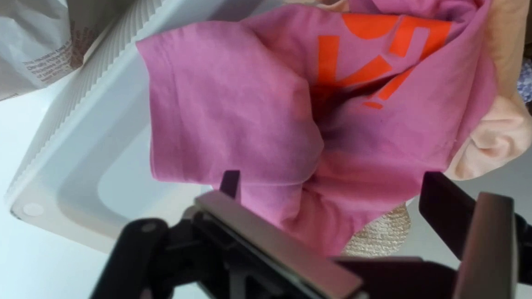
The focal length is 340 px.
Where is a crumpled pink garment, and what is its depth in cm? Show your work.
Pixel: (239, 106)
Edge pixels: (151, 133), (494, 93)
Size in the image = √((494 − 151)² + (133 − 93)²) = 345 px
Physical size ≈ 20.0 cm
Distance from the camera = focal length × physical size / size in the image = 340 × 20.0 / 345 = 19.7 cm
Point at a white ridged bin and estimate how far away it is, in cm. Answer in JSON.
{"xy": [83, 161], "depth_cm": 24.3}
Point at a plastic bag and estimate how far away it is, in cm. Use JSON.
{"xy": [23, 31], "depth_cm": 22.7}
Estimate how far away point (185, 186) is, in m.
0.28
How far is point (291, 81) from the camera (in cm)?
17.3
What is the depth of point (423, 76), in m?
0.18
